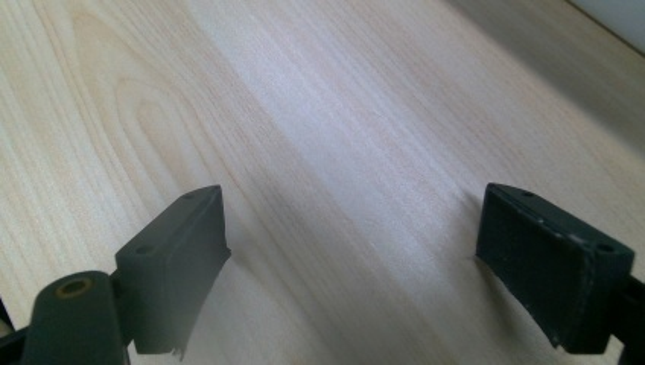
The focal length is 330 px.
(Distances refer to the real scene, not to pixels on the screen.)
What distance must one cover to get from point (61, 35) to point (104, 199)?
0.07 meters

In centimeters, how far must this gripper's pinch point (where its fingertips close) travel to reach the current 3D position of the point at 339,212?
0.5

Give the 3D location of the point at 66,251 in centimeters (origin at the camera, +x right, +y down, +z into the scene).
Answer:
(-8.9, 2.4, 11.4)

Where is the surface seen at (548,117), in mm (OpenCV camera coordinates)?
(75, -22, 108)

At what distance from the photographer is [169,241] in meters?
0.07

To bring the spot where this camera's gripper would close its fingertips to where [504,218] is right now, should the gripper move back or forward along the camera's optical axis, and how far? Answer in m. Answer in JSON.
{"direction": "back", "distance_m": 0.034}

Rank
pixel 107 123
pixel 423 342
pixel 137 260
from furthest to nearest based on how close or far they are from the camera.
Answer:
pixel 107 123
pixel 423 342
pixel 137 260

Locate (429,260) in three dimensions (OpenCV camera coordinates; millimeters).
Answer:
(34, 24, 103)

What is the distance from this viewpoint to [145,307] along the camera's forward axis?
63 millimetres

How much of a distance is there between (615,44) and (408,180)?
8.4 centimetres

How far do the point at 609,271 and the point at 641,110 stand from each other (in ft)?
0.26

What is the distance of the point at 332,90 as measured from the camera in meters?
0.12

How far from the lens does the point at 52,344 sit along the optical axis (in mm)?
49

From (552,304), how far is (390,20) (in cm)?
10.1

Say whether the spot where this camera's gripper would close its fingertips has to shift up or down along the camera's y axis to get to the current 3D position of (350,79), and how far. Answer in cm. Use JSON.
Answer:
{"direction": "up", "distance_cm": 4.5}

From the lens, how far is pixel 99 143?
12.0cm

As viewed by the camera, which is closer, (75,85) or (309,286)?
(309,286)

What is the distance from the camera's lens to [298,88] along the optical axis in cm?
11.7

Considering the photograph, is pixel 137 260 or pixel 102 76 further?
pixel 102 76

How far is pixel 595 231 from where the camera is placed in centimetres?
6.5

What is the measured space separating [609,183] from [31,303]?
19.3 centimetres

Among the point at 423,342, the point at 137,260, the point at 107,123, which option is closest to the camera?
the point at 137,260

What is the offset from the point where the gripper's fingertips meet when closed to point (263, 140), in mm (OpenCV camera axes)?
(-29, -23, 3)

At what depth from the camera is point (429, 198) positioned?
0.11 m

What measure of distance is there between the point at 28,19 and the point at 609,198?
0.732 ft

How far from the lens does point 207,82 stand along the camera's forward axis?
4.76 inches

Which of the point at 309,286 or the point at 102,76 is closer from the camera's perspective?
the point at 309,286
